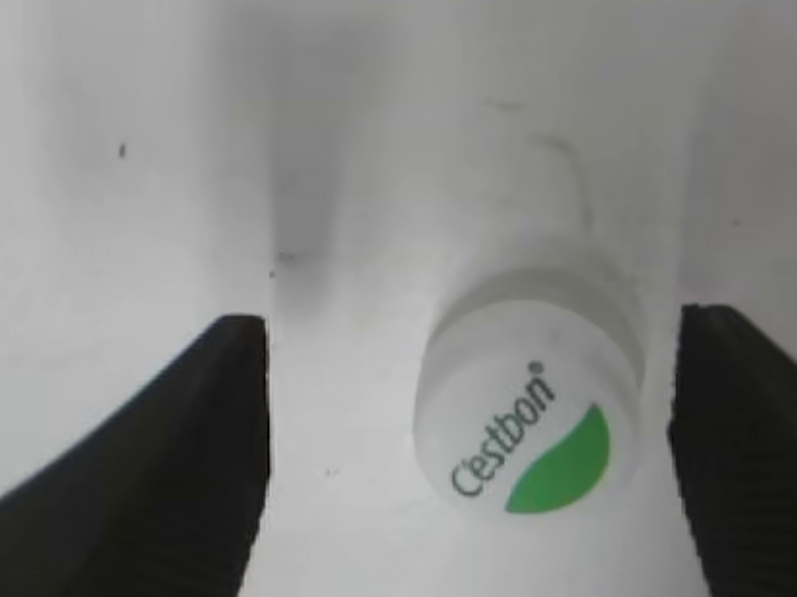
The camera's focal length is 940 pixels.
How far must the arm move sideways so the gripper is aligned with the cap at (528, 413)?
Answer:
right by 0.7 cm
Depth to the cap at (528, 413), please.
Answer:
about 12.1 cm
